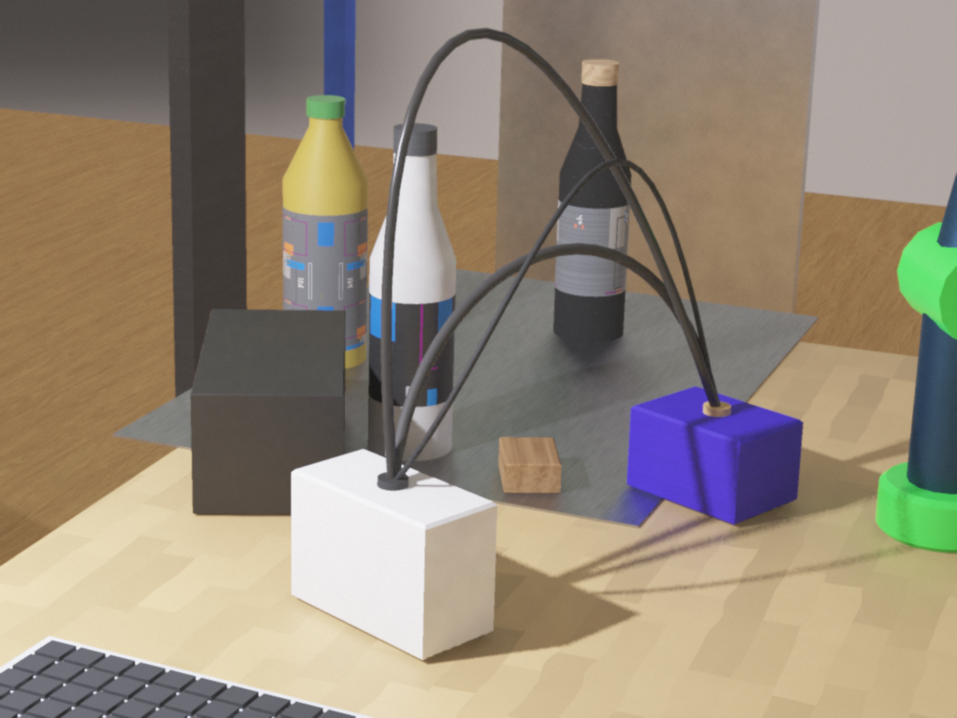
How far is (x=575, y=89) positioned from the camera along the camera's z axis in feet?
11.968

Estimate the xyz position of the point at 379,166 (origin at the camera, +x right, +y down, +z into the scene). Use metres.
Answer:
(-0.302, -0.587, 6.129)

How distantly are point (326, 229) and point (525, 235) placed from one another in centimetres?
221.7

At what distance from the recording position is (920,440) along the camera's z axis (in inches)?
50.57

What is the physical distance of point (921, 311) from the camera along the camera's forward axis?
127.9cm

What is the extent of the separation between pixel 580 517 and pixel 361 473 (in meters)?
0.214

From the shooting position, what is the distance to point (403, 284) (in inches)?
53.79

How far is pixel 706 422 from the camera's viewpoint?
52.14 inches

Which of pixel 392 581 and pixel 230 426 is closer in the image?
pixel 392 581

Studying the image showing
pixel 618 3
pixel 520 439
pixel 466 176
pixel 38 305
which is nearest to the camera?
pixel 520 439

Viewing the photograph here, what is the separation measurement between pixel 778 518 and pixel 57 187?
4680 mm

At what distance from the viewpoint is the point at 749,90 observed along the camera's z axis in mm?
3538

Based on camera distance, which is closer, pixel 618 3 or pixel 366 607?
pixel 366 607

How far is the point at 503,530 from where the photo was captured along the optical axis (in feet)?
4.249

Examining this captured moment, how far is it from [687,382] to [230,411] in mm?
446

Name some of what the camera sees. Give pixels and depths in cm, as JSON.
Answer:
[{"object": "block", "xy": [529, 466], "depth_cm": 134.6}, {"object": "box", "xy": [264, 406], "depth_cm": 128.2}]

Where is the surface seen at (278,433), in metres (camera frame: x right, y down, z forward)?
(-0.129, 0.048, 1.288)

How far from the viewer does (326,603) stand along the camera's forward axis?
116.1cm
